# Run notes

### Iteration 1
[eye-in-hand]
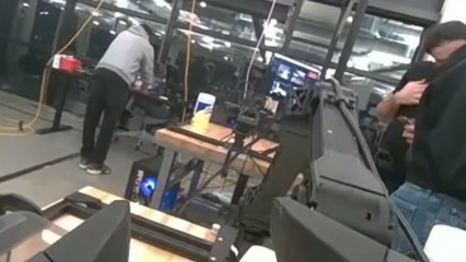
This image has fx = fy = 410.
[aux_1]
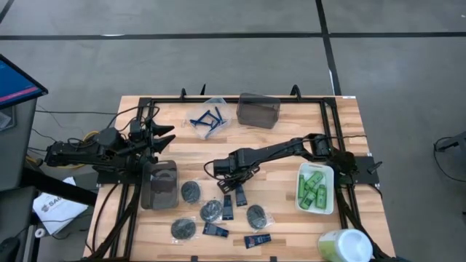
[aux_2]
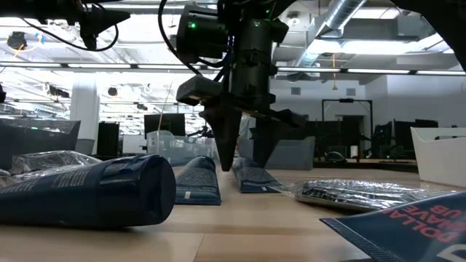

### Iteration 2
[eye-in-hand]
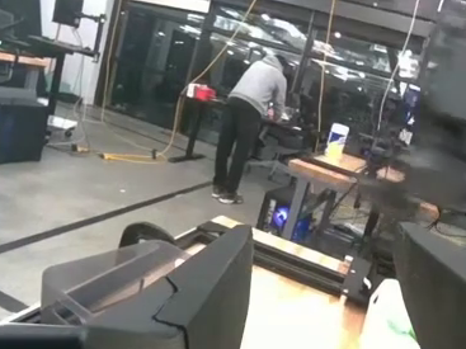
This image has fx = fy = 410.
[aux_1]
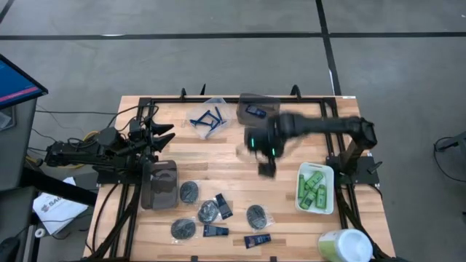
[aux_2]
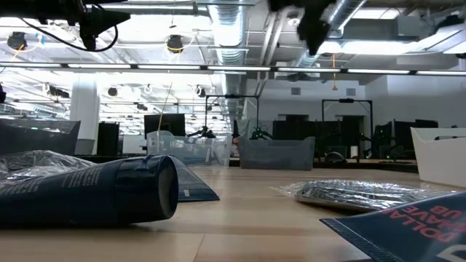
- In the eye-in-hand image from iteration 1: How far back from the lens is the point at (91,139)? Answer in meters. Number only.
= 3.38
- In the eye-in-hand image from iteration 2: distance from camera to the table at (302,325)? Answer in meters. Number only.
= 0.64
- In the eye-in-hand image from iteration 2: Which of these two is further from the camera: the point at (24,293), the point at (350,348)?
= point at (24,293)
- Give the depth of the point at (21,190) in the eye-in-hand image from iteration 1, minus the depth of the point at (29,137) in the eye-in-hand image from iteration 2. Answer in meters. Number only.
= -0.86
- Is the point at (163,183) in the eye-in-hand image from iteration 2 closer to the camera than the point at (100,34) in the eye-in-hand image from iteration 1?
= Yes
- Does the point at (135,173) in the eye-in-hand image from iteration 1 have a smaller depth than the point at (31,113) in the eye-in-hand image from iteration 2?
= Yes
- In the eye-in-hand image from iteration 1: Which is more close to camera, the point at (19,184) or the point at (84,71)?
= point at (19,184)
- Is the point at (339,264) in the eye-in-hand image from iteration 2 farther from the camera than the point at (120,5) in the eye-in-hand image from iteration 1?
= No
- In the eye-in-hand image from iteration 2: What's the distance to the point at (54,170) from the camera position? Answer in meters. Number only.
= 3.47
